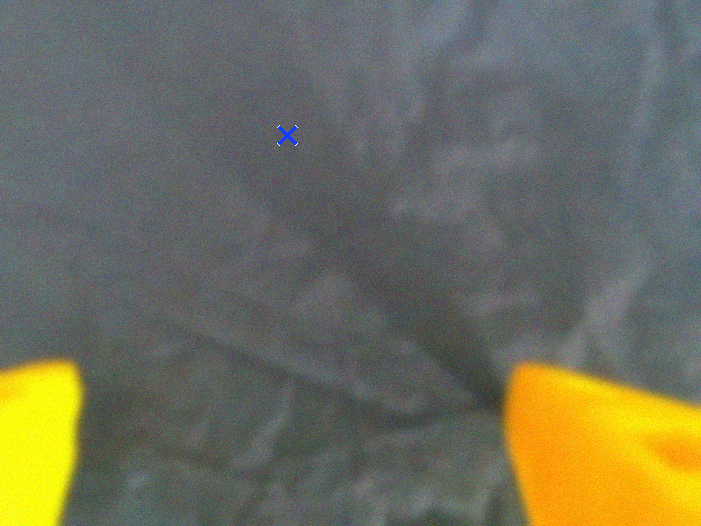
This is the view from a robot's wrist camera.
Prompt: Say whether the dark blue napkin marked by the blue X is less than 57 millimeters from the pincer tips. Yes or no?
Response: Yes

